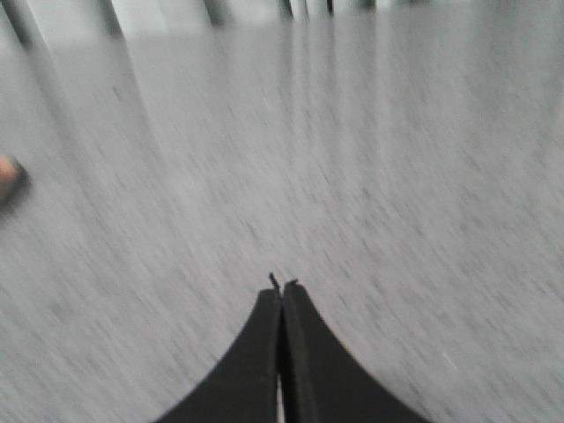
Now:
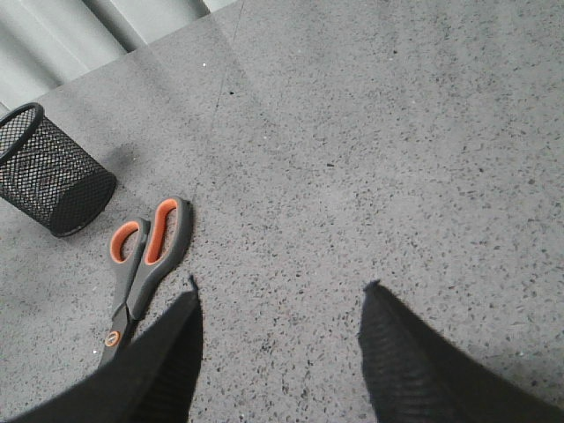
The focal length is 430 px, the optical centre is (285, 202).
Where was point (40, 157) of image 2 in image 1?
out of view
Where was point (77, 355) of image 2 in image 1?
out of view
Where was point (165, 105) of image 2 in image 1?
[41, 91]
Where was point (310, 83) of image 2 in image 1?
[195, 95]
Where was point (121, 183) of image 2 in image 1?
out of view
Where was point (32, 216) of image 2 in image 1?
out of view
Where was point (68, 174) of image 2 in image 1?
out of view
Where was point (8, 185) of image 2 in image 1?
out of view
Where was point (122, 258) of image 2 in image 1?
out of view
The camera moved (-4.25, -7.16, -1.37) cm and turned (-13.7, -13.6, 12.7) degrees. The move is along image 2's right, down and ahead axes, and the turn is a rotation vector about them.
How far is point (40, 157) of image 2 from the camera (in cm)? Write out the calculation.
In image 1: out of view, so can't triangulate
Depth: about 36.8 cm
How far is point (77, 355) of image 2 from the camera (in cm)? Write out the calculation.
In image 1: out of view, so can't triangulate
Depth: about 30.6 cm
